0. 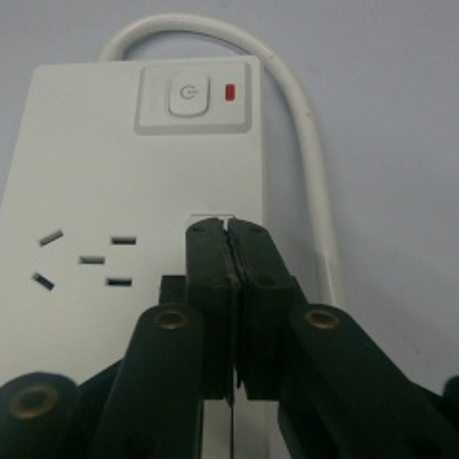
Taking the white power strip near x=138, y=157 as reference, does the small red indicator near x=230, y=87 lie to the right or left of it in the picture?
right
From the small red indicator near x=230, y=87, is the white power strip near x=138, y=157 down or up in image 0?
down
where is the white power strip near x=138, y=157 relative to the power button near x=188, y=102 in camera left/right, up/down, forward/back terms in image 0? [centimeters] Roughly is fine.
left: 2; down: 2; back: 0
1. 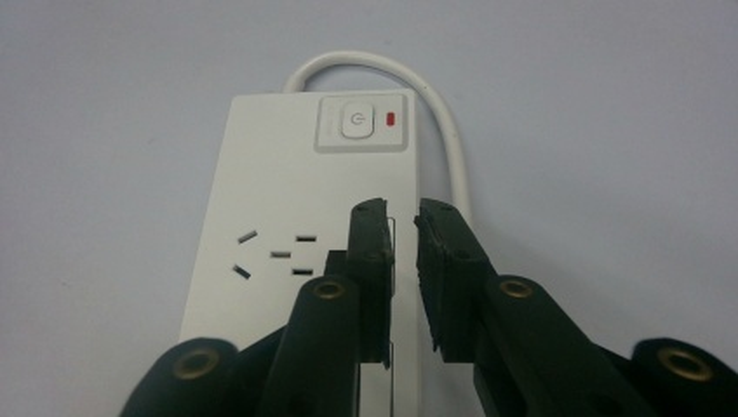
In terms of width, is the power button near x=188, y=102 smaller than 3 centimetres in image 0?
Yes
